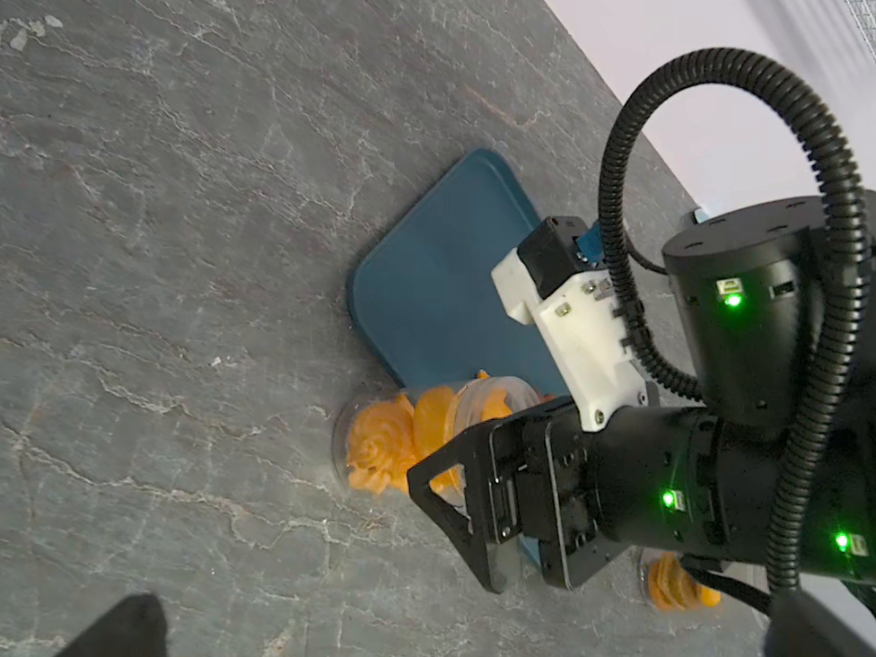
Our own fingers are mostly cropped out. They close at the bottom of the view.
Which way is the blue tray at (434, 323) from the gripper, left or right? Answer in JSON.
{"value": "left"}
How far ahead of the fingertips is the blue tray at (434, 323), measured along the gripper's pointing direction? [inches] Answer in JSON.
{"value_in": 13.0}
